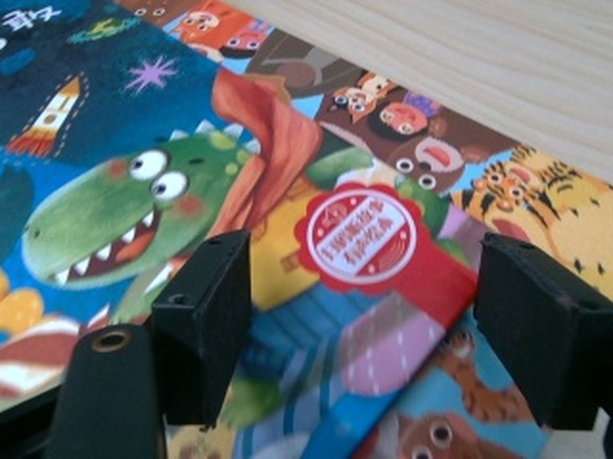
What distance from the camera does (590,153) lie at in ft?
0.554

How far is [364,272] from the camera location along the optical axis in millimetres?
113

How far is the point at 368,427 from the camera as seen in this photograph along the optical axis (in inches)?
3.69

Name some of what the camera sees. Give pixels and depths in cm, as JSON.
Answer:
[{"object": "red round seal", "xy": [368, 238], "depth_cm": 11.9}]

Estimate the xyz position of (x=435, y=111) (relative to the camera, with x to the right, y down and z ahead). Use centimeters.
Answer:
(4.8, -4.4, 15.2)

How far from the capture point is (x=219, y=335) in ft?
0.234

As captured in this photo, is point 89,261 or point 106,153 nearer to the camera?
point 89,261

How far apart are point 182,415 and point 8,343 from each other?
0.242ft

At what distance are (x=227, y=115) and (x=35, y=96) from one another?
81 millimetres

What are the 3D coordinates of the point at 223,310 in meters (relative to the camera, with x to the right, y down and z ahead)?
(-0.014, 0.014, 0.074)

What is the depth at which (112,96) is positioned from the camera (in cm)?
16.5

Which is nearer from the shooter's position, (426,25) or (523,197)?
(523,197)

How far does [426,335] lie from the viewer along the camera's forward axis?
0.337 feet

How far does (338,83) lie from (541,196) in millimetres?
87

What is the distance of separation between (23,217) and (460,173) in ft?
0.463

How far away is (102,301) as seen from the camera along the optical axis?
0.116m

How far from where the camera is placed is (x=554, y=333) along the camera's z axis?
0.066 m

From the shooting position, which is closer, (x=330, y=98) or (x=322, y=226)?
(x=322, y=226)
